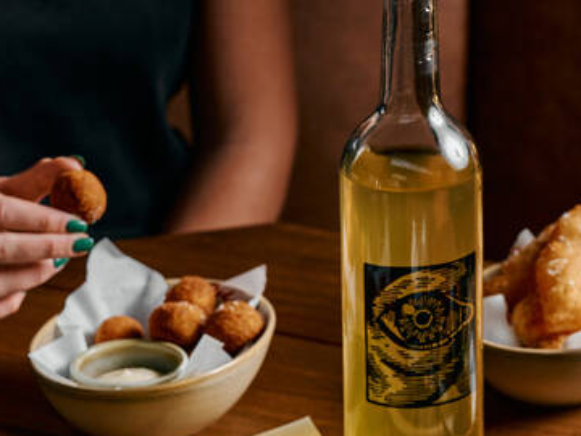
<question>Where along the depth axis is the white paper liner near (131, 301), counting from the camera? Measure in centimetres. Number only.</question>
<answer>110.6</answer>
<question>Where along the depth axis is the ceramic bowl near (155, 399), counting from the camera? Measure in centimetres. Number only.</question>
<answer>100.6</answer>
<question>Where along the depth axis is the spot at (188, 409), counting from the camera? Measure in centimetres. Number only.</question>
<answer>102.0</answer>
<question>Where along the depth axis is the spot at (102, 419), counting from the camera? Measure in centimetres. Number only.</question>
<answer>101.1</answer>
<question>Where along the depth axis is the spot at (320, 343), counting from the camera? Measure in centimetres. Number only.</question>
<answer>117.9</answer>
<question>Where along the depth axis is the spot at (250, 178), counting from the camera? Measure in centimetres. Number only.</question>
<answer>155.8</answer>
